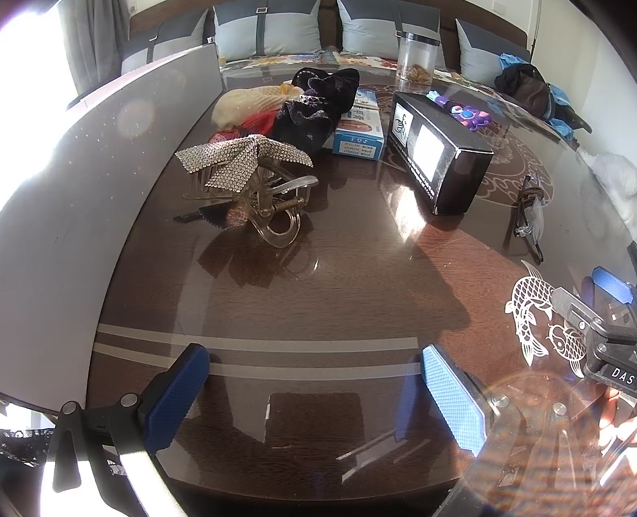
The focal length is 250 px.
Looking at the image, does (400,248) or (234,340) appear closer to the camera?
(234,340)

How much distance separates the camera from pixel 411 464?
80mm

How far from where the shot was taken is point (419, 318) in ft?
0.40

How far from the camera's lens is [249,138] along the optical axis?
12.5cm

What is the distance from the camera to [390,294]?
0.13 m

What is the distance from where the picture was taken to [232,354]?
0.365ft

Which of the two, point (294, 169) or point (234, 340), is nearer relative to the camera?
point (234, 340)

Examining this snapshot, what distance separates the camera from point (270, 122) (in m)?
0.21

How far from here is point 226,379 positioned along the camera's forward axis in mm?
104

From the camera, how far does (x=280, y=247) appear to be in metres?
0.14

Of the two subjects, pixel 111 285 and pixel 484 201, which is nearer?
pixel 111 285

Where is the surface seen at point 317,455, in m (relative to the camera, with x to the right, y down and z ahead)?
(0.000, 0.085, 0.085)

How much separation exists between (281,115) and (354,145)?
0.07m

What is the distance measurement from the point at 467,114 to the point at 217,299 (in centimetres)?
35.4

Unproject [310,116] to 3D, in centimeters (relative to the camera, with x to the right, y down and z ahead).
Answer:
(-0.5, -9.9, 15.7)

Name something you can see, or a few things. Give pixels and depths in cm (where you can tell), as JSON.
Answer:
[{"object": "brown table", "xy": [328, 288], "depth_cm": 13.3}, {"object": "blue box", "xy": [358, 127], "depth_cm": 19.6}, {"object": "black box", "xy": [438, 154], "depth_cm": 14.2}, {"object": "clear hair clip", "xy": [254, 182]}]

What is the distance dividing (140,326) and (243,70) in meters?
0.62

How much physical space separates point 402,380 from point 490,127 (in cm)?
42.5
